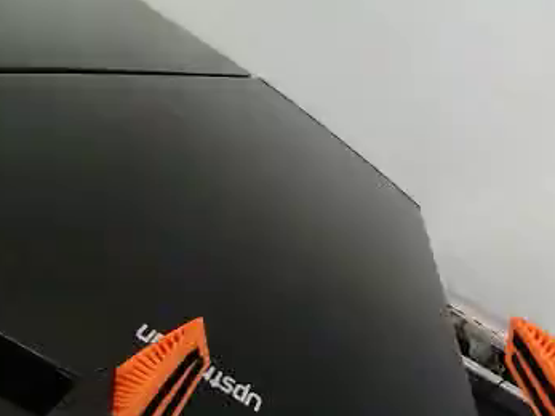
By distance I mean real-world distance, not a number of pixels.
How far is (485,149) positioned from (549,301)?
42.4cm

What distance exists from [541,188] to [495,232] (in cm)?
14.0

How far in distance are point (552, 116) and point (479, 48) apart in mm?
207

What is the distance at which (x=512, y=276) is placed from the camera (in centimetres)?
83.2

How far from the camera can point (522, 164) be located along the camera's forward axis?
75.7 cm

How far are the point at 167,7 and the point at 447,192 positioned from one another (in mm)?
710

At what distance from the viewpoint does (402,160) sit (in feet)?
2.741

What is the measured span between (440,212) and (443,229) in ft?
0.148

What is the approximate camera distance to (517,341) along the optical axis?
0.484ft

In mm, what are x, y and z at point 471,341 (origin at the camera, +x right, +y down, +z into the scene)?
(465, 322, 833)

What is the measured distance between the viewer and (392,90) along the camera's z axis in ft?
2.614

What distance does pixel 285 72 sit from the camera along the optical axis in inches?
33.69

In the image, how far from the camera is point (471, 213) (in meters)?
0.824

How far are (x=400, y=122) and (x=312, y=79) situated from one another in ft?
0.685

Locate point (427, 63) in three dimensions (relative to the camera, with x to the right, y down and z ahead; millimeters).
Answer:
(306, -294, 760)

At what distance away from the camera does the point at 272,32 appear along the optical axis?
83.7 centimetres

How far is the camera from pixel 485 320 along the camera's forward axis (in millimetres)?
861

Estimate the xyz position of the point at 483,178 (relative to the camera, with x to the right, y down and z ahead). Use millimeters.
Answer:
(459, -69, 793)
